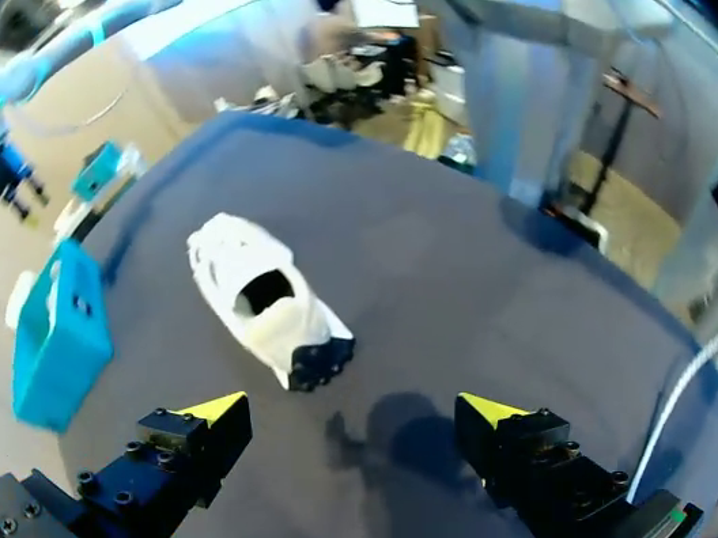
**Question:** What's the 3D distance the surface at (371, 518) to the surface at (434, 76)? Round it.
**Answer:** 2.30 metres

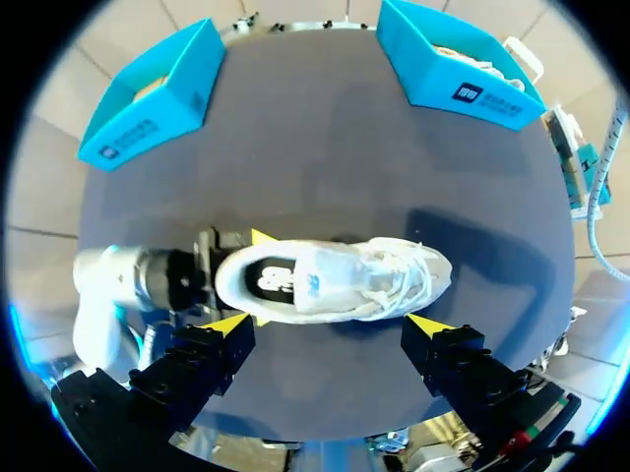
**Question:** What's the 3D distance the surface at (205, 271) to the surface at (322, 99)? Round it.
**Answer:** 0.34 metres

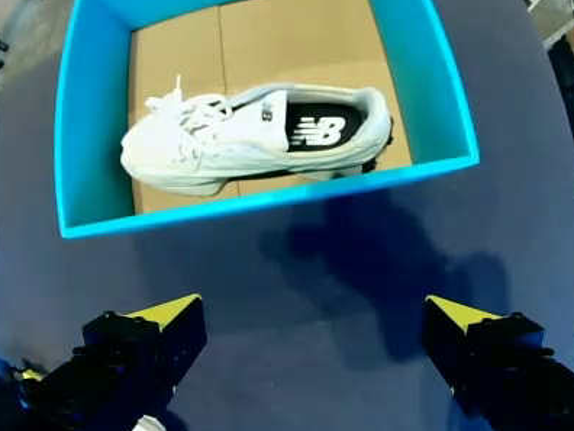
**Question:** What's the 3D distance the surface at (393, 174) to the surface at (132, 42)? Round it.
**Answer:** 0.41 metres

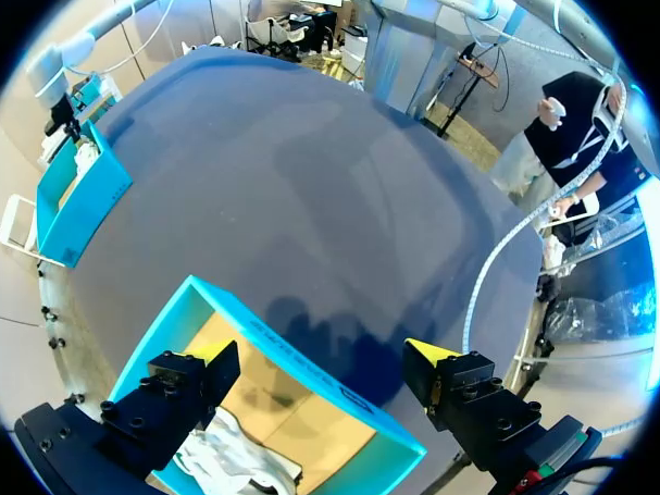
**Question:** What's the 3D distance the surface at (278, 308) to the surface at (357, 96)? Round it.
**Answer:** 0.61 metres

